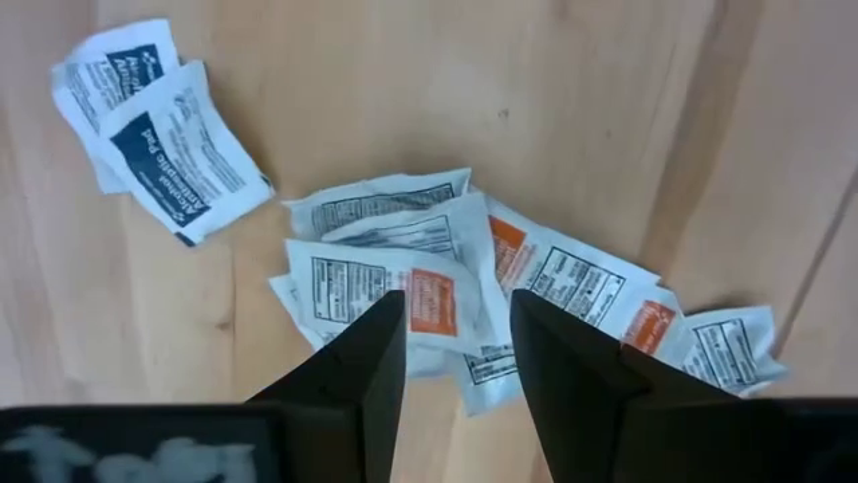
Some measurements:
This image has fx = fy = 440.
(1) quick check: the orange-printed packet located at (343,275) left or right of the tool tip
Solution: Left
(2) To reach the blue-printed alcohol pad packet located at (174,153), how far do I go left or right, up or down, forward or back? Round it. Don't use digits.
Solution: Left by four inches, up by one inch, forward by two inches
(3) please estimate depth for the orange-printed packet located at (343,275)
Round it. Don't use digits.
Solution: Six inches
